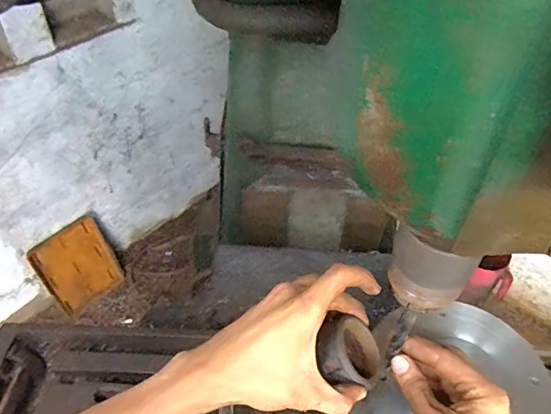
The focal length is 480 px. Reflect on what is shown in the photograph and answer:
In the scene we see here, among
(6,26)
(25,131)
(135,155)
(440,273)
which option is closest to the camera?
(440,273)

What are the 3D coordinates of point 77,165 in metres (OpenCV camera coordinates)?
(-0.602, -0.126, 1.497)

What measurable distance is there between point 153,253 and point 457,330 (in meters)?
1.552

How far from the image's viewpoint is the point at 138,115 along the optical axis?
159.7 cm

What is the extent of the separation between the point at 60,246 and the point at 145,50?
668mm

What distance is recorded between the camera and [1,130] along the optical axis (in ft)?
4.171

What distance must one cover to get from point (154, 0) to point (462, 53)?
4.677 feet

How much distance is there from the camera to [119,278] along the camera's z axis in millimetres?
1730

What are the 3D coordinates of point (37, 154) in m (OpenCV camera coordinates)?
(-0.669, -0.146, 1.390)

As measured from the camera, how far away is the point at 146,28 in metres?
1.437

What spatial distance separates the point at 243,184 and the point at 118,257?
1.111 meters

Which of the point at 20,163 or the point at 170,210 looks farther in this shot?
the point at 170,210

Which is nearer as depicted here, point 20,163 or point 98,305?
point 20,163

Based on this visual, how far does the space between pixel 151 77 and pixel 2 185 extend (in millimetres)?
538

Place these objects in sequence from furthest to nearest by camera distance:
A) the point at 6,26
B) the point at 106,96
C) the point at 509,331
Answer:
1. the point at 106,96
2. the point at 6,26
3. the point at 509,331

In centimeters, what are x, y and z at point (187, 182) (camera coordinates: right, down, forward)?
(-34.2, -9.4, 189.1)

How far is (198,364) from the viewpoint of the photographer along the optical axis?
0.345 meters

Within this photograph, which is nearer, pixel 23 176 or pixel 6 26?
pixel 6 26

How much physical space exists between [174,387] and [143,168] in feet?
4.808

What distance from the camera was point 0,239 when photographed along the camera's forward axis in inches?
55.53

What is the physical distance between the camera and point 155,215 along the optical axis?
6.082 feet

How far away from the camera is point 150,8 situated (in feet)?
4.614

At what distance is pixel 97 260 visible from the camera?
65.34 inches
